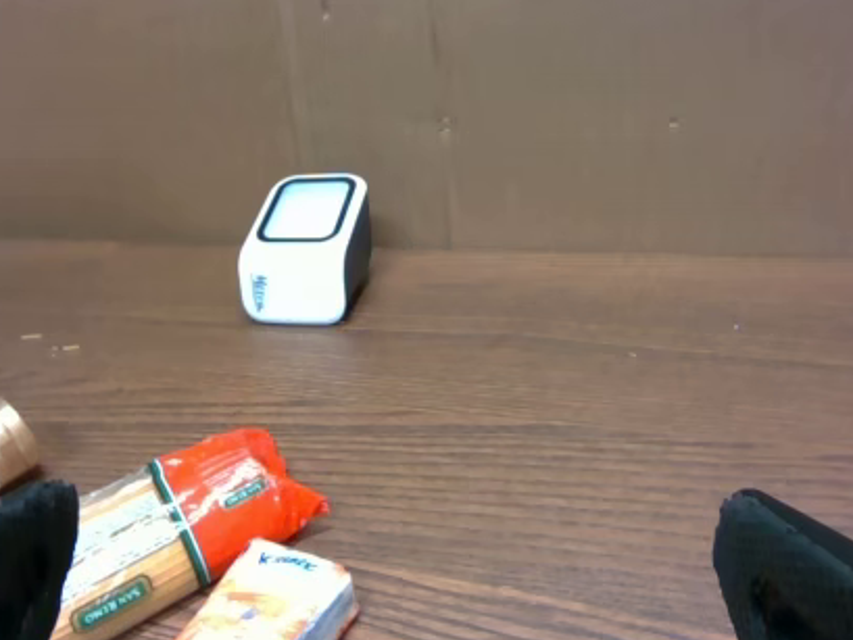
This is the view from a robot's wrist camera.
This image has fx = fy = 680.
(1) If you scatter-plot the objects' pixel coordinates on matplotlib's default y-up axes without inverting them, which of the orange-and-white tissue pack or the white barcode scanner is plotted lower? Answer in JSON.
Solution: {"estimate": "the white barcode scanner"}
(2) If a sensor reports each object's distance from the lens in meters, which reading would be higher, the orange-and-white tissue pack or the white barcode scanner? Answer in JSON.
Solution: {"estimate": "the white barcode scanner"}
(3) Moving at the same steady speed straight from the camera, which could the gripper reach first, the orange-and-white tissue pack or the white barcode scanner? Answer in JSON.
Solution: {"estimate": "the orange-and-white tissue pack"}
